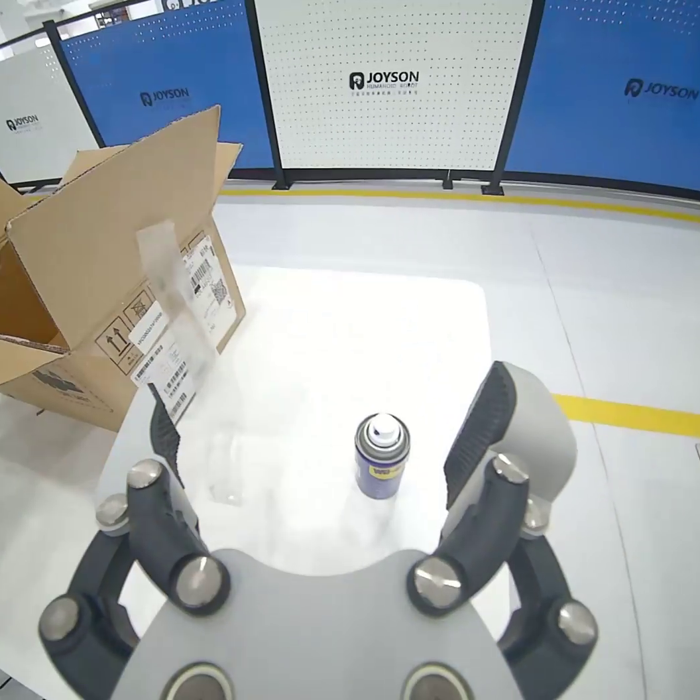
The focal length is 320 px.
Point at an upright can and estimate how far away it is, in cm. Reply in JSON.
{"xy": [382, 457], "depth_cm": 24.6}
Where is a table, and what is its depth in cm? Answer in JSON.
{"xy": [347, 320], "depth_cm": 46.3}
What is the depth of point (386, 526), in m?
0.297
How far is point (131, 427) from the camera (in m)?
0.094
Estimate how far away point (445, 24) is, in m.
1.540
